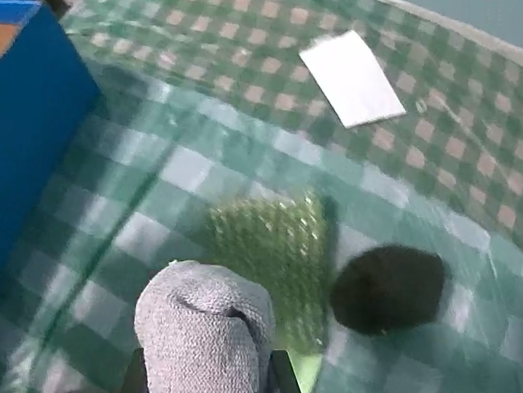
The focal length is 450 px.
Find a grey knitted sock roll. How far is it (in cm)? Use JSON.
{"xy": [201, 320], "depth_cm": 9.8}
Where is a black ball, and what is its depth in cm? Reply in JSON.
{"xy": [392, 287], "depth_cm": 22.9}
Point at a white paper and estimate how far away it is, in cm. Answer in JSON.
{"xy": [347, 70], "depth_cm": 69.5}
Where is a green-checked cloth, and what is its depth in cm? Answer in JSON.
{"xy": [489, 139], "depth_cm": 63.5}
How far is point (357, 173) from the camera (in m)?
0.304
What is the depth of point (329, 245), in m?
0.292
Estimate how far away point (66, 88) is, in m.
0.318
